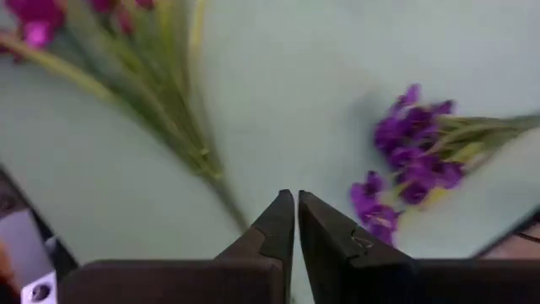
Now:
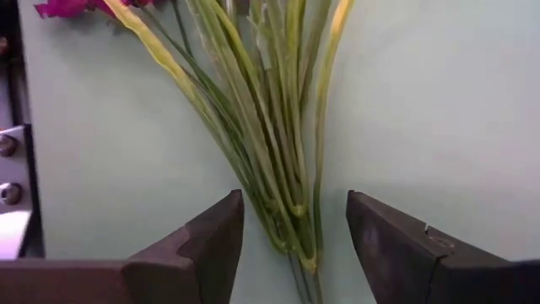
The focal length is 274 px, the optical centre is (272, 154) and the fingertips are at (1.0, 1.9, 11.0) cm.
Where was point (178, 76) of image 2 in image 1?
[100, 92]
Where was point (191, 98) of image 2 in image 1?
[114, 103]
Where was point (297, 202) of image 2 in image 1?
[200, 147]
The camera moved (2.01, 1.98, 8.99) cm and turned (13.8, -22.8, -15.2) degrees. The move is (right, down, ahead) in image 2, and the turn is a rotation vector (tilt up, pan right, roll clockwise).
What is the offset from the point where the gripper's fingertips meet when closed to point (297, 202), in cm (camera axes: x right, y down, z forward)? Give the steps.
Match in image 1: (200, 147)
Lens distortion: small
Corrected for the turn = (200, 147) rotated by (-13.8, 22.8, 15.2) degrees = (305, 209)
Disparity in x = 305 - 297 = 8 px, too small to triangulate
Estimated depth ≈ 11.3 cm
Right of the camera = (x - centre x) · depth / focal length = (297 - 272) · 11.3 / 274 = 1.0 cm
Down from the camera = (y - centre y) · depth / focal length = (202 - 154) · 11.3 / 274 = 2.0 cm
Offset = (right, down, depth) - fingertips = (1.0, 2.0, 11.3) - (1.0, 1.9, 11.0) = (0.0, 0.1, 0.3) cm
Is that point where the fingertips would close? yes
